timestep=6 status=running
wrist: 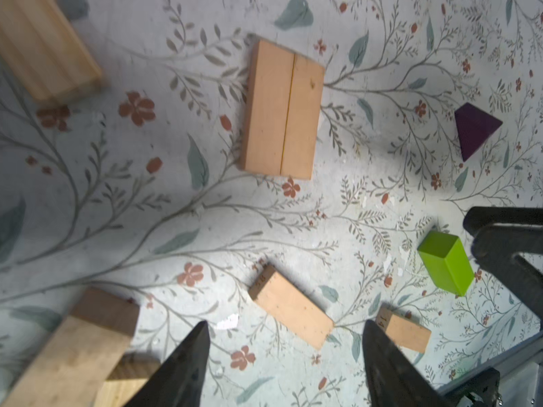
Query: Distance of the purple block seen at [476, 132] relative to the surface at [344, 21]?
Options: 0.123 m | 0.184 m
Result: 0.184 m
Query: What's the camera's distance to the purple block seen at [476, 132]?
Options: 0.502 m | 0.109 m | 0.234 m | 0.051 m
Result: 0.234 m
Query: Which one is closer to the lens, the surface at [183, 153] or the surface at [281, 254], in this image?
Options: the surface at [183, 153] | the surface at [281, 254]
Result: the surface at [183, 153]
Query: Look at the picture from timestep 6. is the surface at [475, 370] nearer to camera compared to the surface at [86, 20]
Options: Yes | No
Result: No
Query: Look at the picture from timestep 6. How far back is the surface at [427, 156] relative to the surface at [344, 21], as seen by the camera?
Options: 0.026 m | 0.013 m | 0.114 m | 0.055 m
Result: 0.055 m
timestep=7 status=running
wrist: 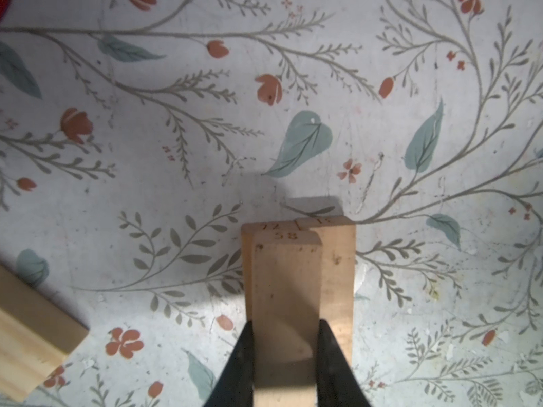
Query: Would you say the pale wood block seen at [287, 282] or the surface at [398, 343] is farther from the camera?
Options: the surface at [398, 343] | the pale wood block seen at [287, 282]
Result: the surface at [398, 343]
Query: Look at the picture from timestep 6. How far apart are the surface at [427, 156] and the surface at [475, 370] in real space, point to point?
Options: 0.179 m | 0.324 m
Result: 0.324 m
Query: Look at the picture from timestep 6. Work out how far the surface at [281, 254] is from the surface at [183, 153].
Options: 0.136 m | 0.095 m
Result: 0.095 m
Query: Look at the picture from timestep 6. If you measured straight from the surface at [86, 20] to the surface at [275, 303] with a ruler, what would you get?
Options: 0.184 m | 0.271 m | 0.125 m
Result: 0.184 m
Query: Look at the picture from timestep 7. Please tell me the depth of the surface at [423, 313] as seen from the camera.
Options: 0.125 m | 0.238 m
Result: 0.125 m
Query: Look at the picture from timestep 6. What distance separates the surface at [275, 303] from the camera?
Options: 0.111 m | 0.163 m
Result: 0.163 m
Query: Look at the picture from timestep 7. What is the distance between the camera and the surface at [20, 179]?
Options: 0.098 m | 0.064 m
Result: 0.098 m
